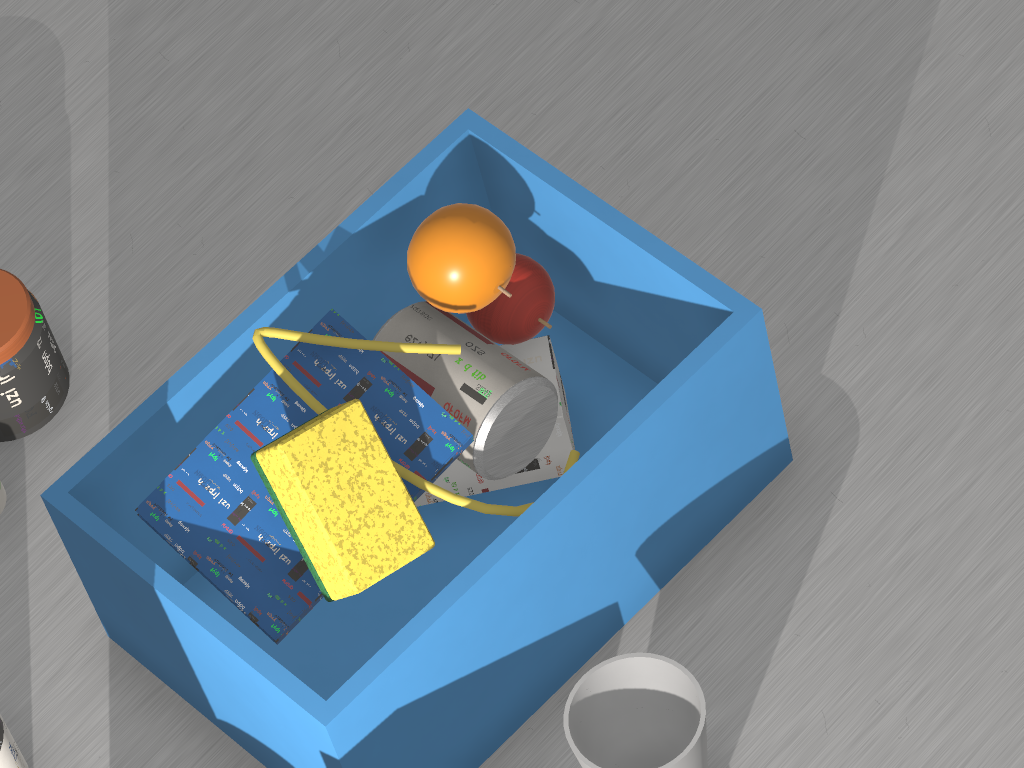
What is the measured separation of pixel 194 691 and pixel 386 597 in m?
0.14

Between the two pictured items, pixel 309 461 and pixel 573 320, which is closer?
pixel 309 461

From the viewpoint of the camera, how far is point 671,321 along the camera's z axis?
8.612ft

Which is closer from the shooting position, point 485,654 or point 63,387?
point 485,654

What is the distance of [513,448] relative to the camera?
2587 millimetres

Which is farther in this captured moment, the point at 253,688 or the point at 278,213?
the point at 278,213

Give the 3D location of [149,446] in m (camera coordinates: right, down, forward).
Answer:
(-0.227, 0.039, 2.582)

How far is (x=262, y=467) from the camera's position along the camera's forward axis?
249.1 cm

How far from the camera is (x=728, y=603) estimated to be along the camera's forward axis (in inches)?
103.10

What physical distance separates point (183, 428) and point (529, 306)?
0.775ft

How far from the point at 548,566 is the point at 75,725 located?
13.81 inches

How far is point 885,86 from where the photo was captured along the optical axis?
283.4 centimetres

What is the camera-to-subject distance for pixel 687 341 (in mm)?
2629

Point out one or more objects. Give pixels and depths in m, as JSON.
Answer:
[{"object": "sponge", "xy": [343, 500], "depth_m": 2.482}]

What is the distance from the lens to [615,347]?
2.73m

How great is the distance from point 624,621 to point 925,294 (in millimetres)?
312

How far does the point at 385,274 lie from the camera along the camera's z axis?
267.4 cm

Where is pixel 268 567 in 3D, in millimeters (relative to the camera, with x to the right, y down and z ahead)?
(-150, 113, 2529)
